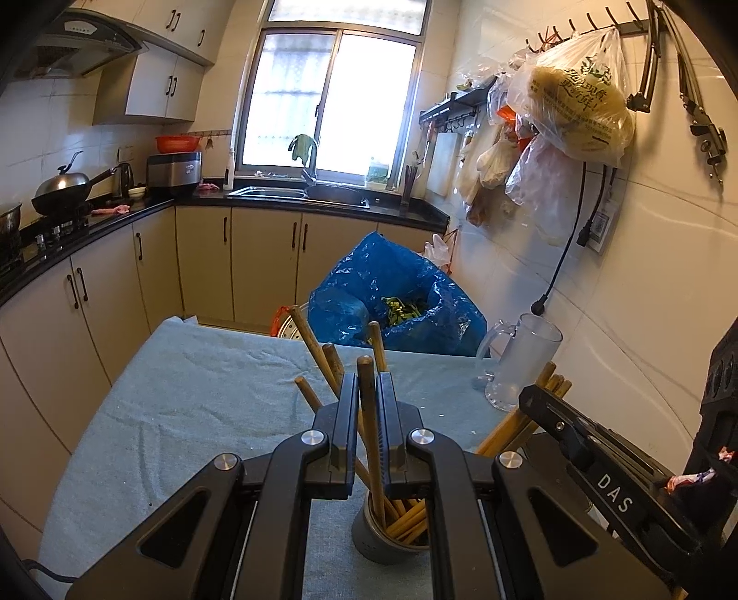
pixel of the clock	No clock in this image
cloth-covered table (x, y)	(184, 396)
